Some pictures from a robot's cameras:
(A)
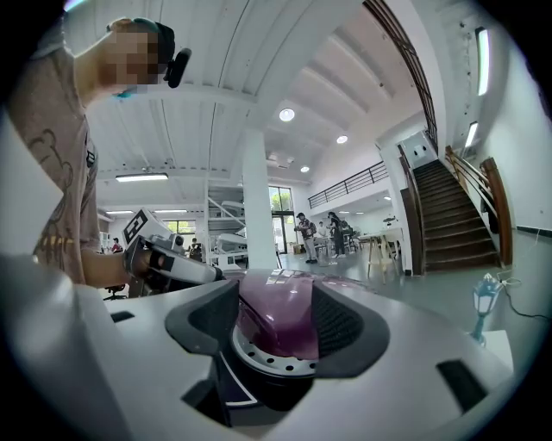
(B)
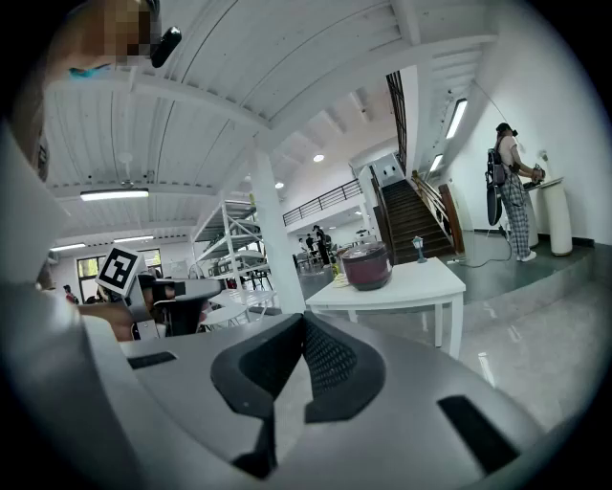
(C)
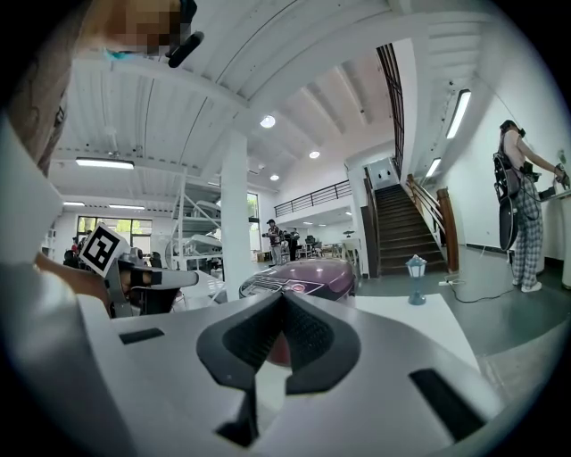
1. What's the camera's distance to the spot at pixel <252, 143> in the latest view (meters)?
approx. 6.08 meters
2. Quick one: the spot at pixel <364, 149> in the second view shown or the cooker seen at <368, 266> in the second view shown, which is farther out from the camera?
the spot at pixel <364, 149> in the second view shown
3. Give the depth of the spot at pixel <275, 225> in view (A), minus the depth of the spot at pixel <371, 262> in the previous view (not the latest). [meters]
7.14 meters
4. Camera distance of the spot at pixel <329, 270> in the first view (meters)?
approx. 2.89 meters
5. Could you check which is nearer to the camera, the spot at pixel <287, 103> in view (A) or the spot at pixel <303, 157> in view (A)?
the spot at pixel <287, 103> in view (A)
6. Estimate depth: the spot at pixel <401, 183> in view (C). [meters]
approx. 4.18 meters
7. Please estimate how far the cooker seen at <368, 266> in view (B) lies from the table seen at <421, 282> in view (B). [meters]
approx. 0.29 meters
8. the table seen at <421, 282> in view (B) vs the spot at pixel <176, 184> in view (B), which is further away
the spot at pixel <176, 184> in view (B)
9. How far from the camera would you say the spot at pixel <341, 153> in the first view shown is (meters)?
approx. 6.58 meters
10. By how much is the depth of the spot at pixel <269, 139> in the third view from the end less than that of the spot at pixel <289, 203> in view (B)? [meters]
2.92 meters
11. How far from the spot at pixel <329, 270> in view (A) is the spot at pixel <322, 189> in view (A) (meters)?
approx. 5.80 meters
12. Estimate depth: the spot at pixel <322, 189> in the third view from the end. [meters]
approx. 7.61 meters
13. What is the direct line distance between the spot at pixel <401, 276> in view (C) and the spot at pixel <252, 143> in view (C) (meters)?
approx. 7.53 meters
